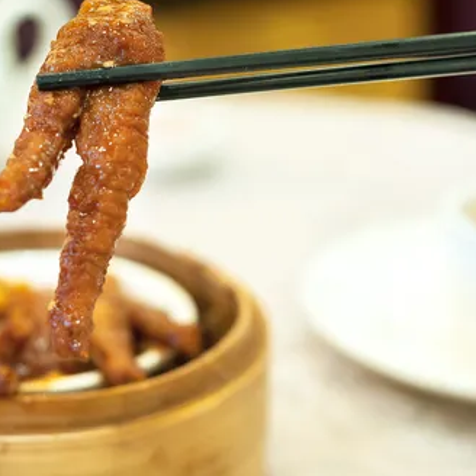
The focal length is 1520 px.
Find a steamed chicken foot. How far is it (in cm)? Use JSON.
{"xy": [106, 180], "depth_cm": 39.3}
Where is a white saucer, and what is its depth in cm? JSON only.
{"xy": [47, 279], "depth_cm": 51.6}
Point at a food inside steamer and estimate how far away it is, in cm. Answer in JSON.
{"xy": [9, 334], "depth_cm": 47.5}
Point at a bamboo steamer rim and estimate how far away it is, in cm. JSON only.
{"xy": [37, 399], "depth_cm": 43.0}
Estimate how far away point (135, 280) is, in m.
0.517
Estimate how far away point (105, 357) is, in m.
0.457
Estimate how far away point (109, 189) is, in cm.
39.4
